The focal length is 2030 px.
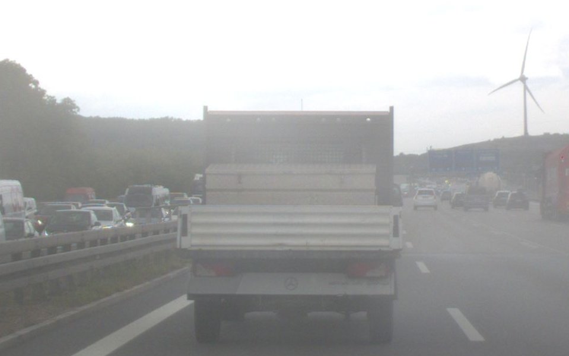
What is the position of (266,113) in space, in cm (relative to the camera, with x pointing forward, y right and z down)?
(2012, -17, -63)

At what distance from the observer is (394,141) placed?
2005 cm

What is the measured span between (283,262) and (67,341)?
11.9 ft

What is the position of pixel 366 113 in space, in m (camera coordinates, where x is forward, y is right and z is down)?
(20.00, 0.80, -0.63)

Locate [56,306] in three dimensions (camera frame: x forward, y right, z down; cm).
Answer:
(2442, -272, 153)

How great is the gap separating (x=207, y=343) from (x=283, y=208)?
2155 millimetres

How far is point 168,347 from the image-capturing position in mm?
19361

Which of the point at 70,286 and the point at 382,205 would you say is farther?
the point at 70,286

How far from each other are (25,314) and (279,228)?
6979mm

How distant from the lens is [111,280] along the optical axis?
28.0 meters

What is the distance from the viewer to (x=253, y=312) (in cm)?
1825

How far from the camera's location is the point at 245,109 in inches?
789

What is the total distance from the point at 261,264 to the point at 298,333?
1.40m

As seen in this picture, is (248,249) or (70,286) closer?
(248,249)

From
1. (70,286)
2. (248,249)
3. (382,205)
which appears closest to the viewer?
(248,249)

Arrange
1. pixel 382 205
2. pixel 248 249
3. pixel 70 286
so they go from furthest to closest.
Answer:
pixel 70 286, pixel 382 205, pixel 248 249

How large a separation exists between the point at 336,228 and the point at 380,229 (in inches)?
14.5

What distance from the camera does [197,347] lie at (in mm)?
18018

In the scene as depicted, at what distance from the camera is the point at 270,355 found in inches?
690

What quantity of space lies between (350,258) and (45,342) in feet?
13.8

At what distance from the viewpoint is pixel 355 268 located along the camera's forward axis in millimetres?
17647

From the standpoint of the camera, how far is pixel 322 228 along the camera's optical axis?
1728 centimetres
